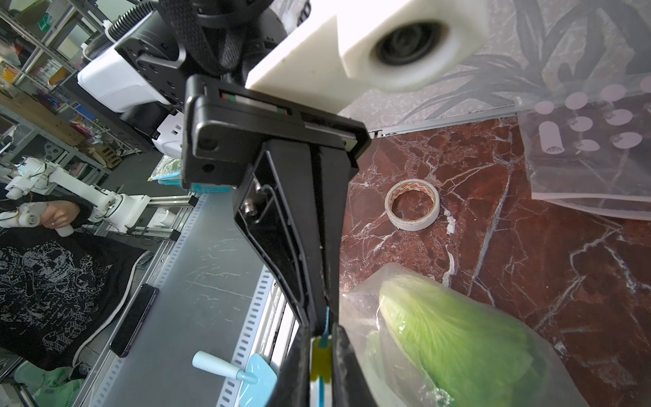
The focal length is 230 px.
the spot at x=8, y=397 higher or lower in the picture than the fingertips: Lower
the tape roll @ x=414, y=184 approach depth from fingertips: 35.2cm
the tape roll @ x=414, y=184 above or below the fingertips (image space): Above
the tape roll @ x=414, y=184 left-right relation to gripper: Right
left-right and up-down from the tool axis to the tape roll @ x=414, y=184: 18.4cm right; 7.6cm down
